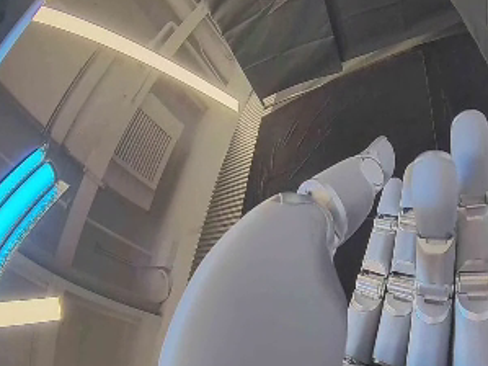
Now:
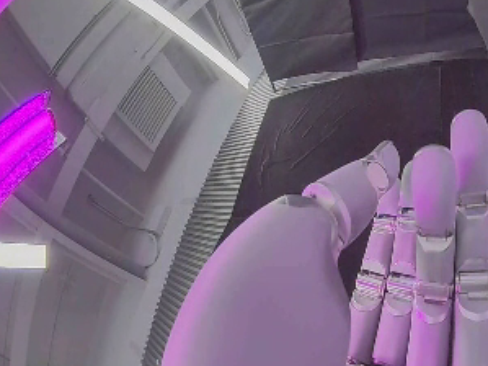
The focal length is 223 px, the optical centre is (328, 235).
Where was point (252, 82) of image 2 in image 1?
[242, 104]
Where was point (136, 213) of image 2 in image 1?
[143, 252]
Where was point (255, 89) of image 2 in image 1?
[246, 110]
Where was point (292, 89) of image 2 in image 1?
[282, 102]
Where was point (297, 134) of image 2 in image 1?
[292, 145]
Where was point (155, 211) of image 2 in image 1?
[163, 247]
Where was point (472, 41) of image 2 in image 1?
[450, 18]
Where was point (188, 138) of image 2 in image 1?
[186, 170]
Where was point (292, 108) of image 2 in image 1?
[284, 121]
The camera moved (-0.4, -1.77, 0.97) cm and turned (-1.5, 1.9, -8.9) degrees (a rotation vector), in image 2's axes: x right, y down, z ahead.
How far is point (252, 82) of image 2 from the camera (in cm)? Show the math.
Match in image 1: (242, 104)
Lens distortion: too large to triangulate
Estimated depth ≈ 190.4 cm
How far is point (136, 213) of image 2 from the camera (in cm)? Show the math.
Match in image 1: (143, 252)
Lens distortion: too large to triangulate
Estimated depth ≈ 156.6 cm
